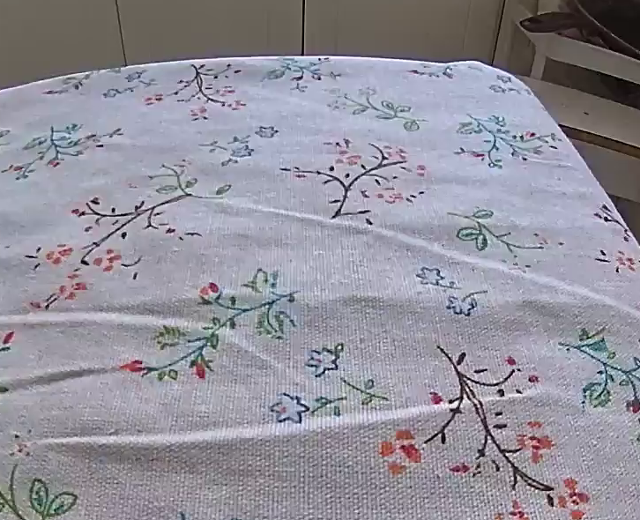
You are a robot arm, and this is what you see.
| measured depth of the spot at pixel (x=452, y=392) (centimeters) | 14 |
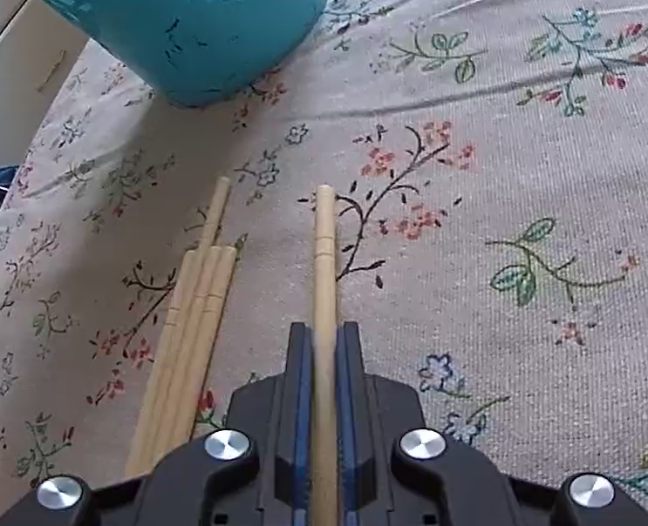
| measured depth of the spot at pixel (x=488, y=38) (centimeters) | 16 |
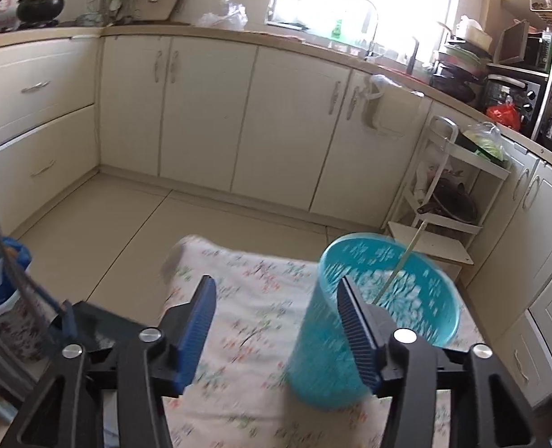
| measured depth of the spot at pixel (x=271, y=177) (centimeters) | 123 |
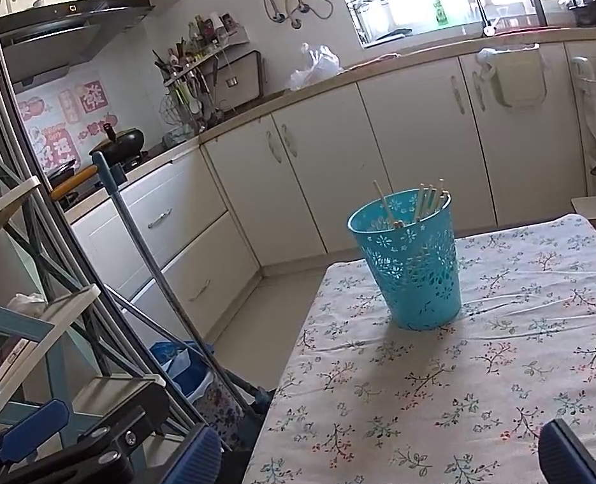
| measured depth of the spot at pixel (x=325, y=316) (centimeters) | 63 |
